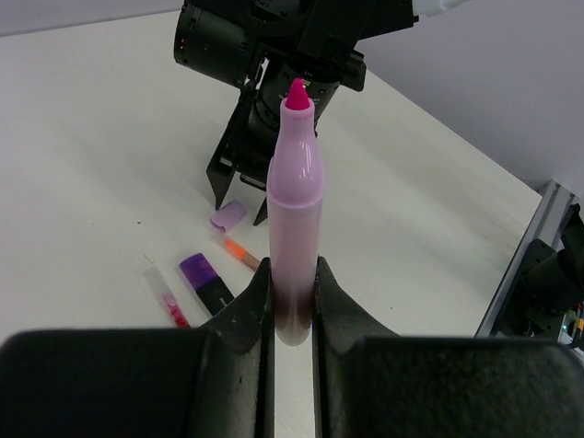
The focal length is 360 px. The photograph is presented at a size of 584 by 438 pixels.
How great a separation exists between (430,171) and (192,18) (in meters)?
0.450

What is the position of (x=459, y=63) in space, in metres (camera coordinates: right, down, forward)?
(0.316, -0.295, 0.672)

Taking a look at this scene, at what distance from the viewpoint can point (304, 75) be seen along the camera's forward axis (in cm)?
25.1

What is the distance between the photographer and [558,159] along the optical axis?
0.645 m

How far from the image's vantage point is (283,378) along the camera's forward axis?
0.323m

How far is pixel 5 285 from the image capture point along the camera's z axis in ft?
1.003

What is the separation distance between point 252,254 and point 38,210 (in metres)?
0.215

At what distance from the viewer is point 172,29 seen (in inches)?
24.24

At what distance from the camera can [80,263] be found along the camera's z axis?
33.5 centimetres

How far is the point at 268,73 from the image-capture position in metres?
0.270

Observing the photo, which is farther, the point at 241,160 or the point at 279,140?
the point at 241,160

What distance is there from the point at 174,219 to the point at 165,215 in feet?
0.035

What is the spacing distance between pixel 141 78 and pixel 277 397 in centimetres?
45.8

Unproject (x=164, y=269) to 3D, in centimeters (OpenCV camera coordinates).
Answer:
(-12.5, 4.9, 35.4)

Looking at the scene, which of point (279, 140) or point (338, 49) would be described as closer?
point (279, 140)

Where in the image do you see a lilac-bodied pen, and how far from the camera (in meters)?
(295,201), 0.087 meters

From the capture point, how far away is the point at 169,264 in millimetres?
358
